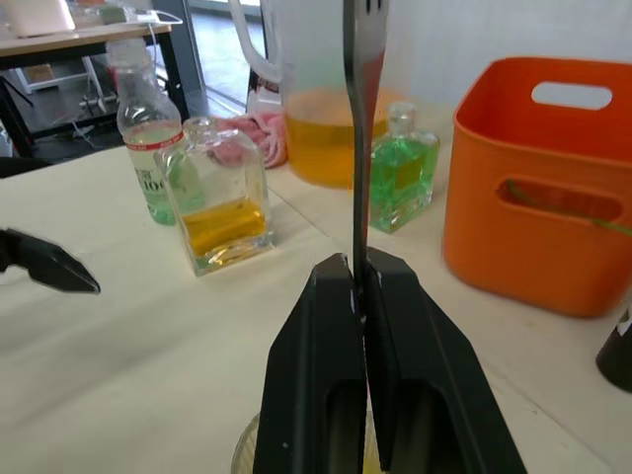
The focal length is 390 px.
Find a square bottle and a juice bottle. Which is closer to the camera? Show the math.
Square bottle: at (219, 197), depth ≈ 36.4 cm
Juice bottle: at (149, 143), depth ≈ 40.7 cm
Depths: 36.4 < 40.7
Answer: square bottle
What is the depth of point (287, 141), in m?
0.54
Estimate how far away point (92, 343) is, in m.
0.32
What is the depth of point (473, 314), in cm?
33.4
